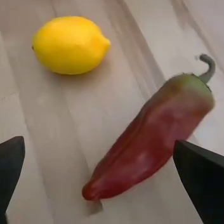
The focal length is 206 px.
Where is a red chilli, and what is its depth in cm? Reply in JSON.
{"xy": [151, 138], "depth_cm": 14.9}
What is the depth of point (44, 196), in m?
0.19
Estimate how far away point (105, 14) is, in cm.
21.3
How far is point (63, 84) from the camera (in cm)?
20.8
